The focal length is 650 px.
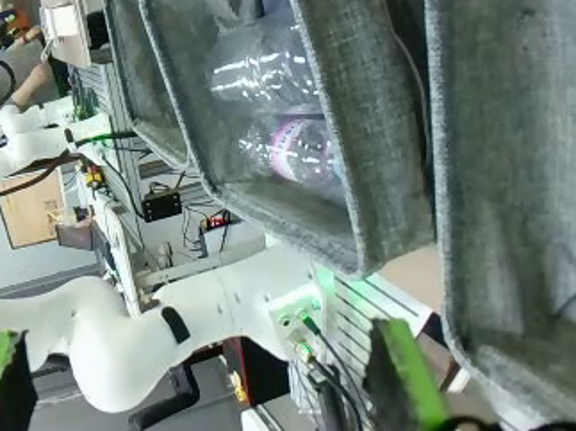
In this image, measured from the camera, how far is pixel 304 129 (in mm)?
509

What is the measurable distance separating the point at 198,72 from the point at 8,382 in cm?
53.1

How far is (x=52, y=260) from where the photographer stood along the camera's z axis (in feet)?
18.904

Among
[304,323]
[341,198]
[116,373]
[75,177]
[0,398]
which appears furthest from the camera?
[75,177]

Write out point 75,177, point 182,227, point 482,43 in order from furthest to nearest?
1. point 75,177
2. point 182,227
3. point 482,43

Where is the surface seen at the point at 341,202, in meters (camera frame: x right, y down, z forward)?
(0.043, -0.010, 0.515)

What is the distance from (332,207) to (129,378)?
1.637ft

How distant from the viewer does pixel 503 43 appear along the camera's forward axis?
300 mm

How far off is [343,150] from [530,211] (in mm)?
112

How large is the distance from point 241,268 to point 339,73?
0.675 metres

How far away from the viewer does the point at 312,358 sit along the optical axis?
3.371 ft

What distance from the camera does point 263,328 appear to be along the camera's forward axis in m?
0.999

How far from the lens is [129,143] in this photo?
88.97 inches

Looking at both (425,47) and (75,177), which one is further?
(75,177)

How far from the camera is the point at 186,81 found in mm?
610

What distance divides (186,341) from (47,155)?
1.519 metres

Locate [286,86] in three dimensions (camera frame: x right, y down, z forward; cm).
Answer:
(0.0, -10.2, 50.1)

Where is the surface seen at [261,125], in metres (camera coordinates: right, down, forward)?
(-0.023, -0.081, 0.573)

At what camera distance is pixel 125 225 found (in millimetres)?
2355

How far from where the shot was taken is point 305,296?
3.227 feet

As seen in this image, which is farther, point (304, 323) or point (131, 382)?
point (304, 323)

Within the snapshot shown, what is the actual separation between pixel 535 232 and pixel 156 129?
65.4cm
